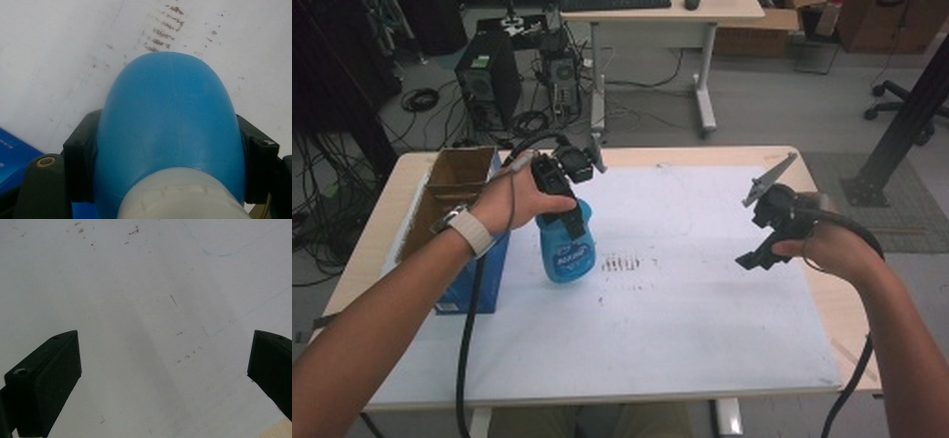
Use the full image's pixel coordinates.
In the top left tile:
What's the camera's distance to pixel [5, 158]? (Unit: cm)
Depth: 22 cm.

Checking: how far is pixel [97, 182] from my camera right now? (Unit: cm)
Depth: 8 cm.

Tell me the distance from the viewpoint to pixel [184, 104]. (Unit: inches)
About 3 in.

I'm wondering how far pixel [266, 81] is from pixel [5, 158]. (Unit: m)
0.33 m

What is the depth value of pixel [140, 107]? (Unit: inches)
The camera is 3 in from pixel [140, 107].

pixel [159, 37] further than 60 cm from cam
Nope.

